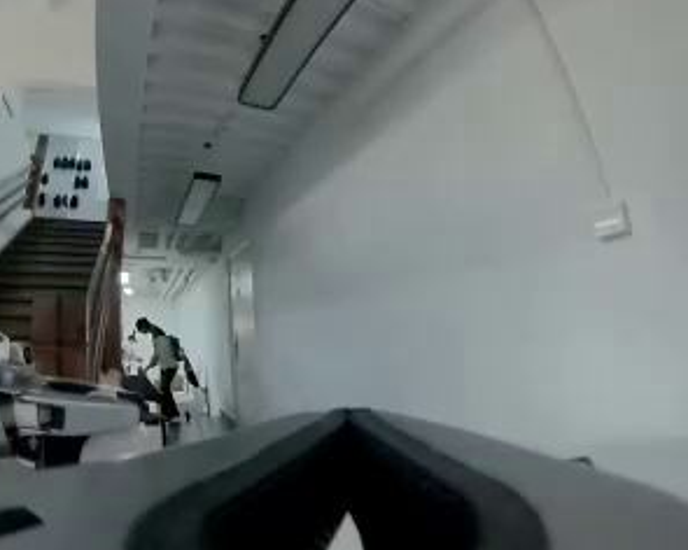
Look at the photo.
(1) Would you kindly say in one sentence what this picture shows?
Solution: It shows an indoor corridor with a staircase on the left, a person in the background and a large pale wall on the right, seen from just above a grey and black gripper.
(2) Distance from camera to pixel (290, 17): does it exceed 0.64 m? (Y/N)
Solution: Y
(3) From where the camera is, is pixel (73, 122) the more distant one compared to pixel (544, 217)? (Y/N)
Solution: Y
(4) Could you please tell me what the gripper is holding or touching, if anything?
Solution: The gripper doesn't appear to be holding or touching anything.
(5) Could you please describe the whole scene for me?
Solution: The view looks along an indoor hallway with a plain pale wall on the right and long light fixtures on the ceiling. On the left there is a dark staircase with wooden posts and railings, with some white and dark equipment in front of it. A person stands further down the hallway, and a dark and grey part of the gripper fills the bottom of the view.
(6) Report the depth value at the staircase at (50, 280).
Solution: 3.00 m
